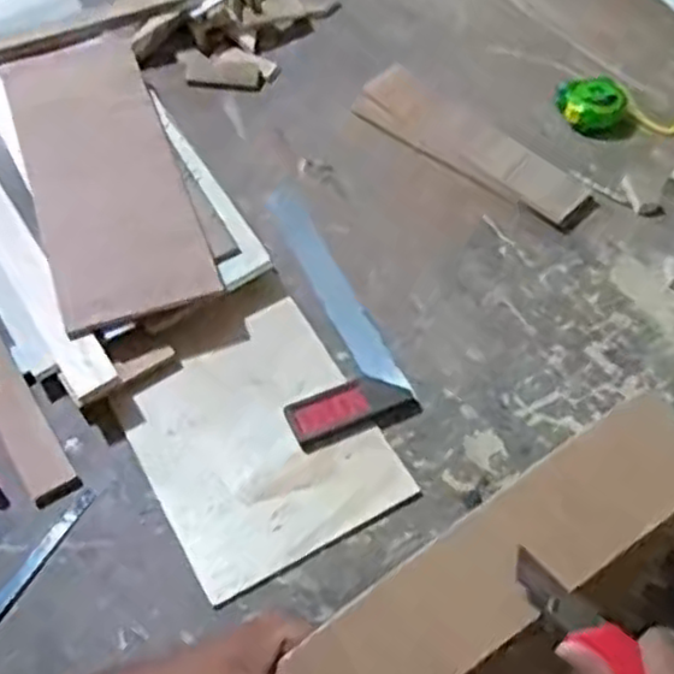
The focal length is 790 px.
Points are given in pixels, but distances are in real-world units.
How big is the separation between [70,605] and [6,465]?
16.0 cm

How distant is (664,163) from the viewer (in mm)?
966

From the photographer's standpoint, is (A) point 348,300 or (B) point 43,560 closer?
(B) point 43,560

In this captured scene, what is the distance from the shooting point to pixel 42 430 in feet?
2.440

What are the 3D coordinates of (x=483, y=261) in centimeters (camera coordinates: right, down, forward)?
(15.9, -8.1, 87.2)

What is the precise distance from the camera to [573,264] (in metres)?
0.876

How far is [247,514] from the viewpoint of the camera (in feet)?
2.307

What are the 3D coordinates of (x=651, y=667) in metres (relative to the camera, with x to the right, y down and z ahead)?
(0.159, 0.167, 0.394)

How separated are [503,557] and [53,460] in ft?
1.571

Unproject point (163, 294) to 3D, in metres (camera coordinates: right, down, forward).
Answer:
(-0.171, -0.041, 0.769)

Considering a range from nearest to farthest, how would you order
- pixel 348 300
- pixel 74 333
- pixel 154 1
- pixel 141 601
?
pixel 141 601 < pixel 74 333 < pixel 348 300 < pixel 154 1

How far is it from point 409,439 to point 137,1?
2.257 feet

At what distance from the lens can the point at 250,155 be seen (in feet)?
3.099

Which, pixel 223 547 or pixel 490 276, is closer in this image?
pixel 223 547

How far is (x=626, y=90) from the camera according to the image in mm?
1006

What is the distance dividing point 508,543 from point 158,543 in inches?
15.32

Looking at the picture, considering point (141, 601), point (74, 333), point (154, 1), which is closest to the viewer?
point (141, 601)

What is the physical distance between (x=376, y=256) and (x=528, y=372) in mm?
209

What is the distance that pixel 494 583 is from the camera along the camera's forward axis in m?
0.405

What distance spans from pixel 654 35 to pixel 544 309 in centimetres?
51.2

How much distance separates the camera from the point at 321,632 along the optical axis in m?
0.412

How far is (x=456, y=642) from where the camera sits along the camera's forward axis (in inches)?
15.78

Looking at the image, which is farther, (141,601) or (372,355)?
(372,355)
